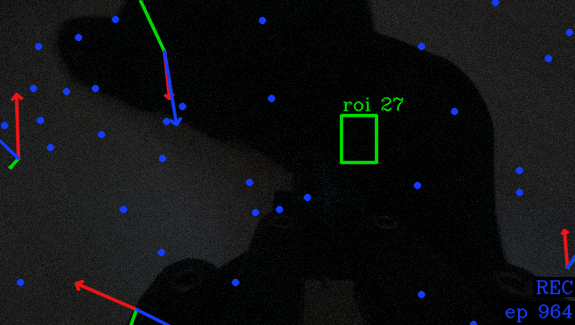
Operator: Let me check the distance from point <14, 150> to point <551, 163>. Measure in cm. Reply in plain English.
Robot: Best guess: 24.0 centimeters.
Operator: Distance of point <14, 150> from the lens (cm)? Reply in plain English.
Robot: 14.4 centimeters from the camera.
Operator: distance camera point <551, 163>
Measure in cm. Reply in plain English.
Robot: 11.6 centimeters, roughly.
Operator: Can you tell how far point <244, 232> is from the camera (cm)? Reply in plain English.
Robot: Maybe 12.0 centimeters.
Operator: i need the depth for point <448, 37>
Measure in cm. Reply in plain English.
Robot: It's 14.2 centimeters away.
